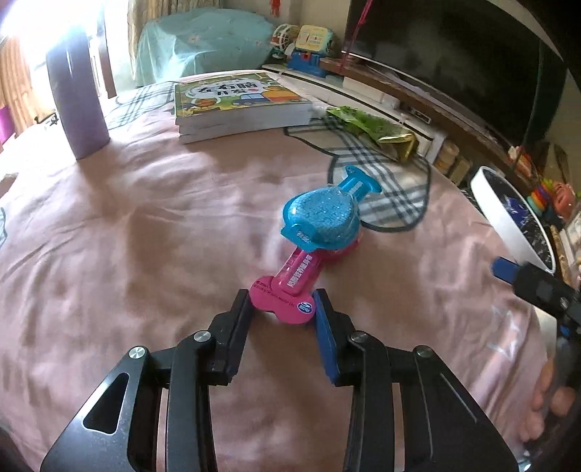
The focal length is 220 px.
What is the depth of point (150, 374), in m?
0.060
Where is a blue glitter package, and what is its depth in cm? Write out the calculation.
Pixel: (321, 218)
Edges: (318, 188), (350, 243)
Apparent span = sqrt((350 - 318)^2 + (243 - 188)^2) = 64 px
Physical span ≈ 3.8 cm
Depth = focal length * physical span / apparent span = 220 * 3.8 / 64 = 13.1 cm
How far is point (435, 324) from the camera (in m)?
0.119
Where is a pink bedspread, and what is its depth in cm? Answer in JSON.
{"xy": [126, 246], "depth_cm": 13.1}
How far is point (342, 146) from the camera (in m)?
0.226
